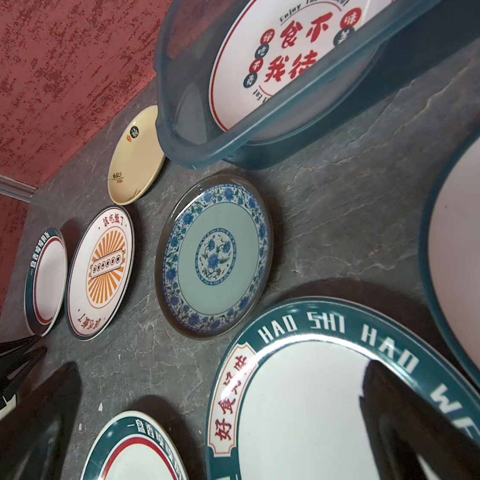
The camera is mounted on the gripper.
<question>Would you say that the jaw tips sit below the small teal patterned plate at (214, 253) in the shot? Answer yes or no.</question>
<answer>yes</answer>
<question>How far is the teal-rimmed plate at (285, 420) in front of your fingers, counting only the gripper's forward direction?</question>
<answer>about 6 cm</answer>
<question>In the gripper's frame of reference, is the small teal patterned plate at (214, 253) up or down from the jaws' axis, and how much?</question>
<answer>7 cm down</answer>
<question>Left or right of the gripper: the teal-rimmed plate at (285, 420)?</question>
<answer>right</answer>
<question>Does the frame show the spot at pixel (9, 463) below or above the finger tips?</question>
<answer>below</answer>
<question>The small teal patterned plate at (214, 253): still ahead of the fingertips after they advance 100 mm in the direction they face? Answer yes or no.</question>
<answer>yes</answer>
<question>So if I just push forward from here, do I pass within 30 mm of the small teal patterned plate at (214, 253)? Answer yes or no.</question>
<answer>no</answer>
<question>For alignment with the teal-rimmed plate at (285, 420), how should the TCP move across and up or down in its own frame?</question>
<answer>5 cm right / 12 cm down</answer>
